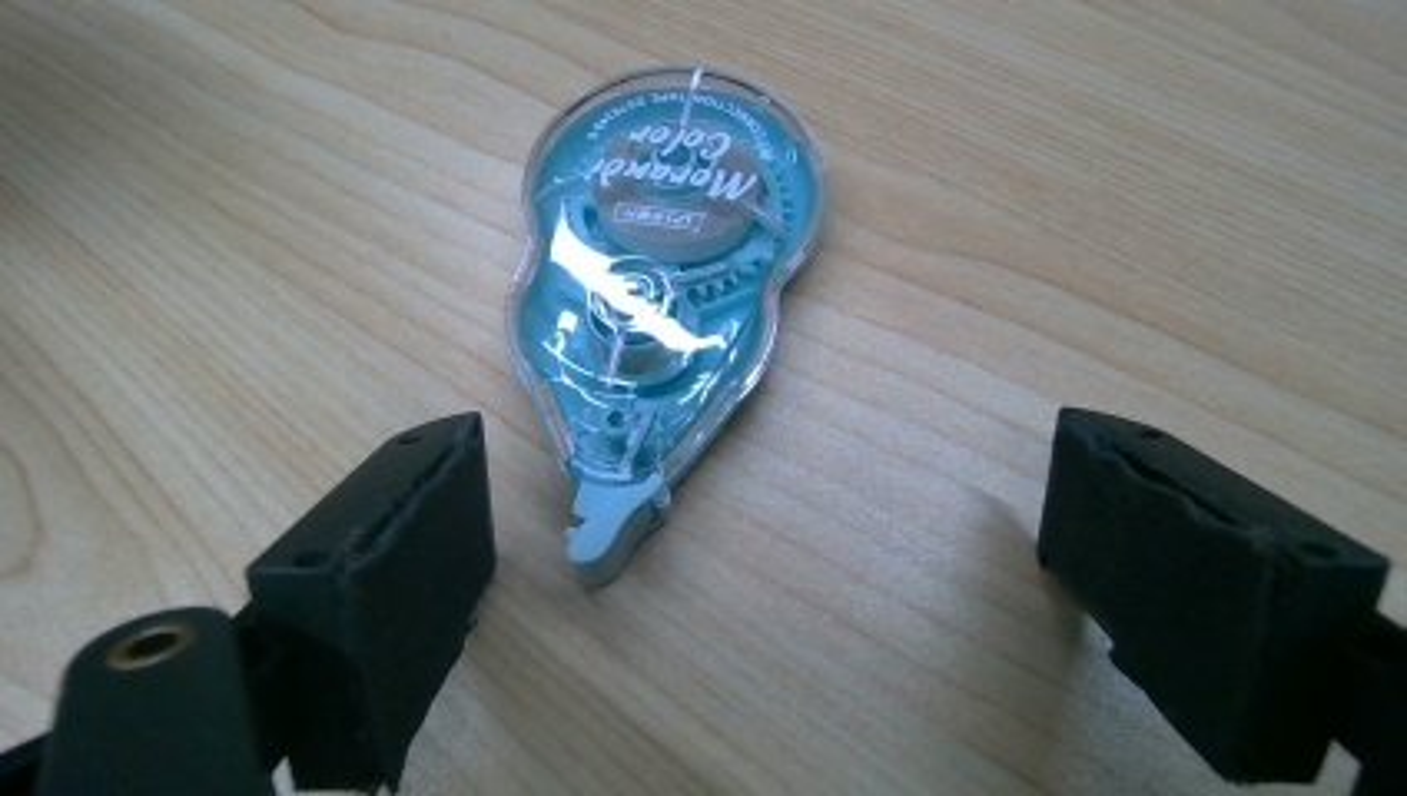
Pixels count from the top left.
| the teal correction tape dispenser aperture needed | 4 centimetres. |
